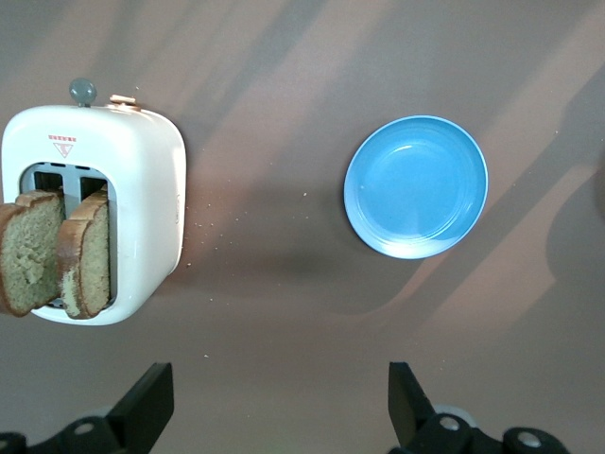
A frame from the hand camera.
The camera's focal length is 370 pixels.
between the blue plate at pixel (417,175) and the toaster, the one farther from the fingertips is the blue plate.
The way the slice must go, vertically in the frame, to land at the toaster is up.
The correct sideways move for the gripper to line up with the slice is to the left.
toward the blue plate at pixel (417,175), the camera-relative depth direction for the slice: farther
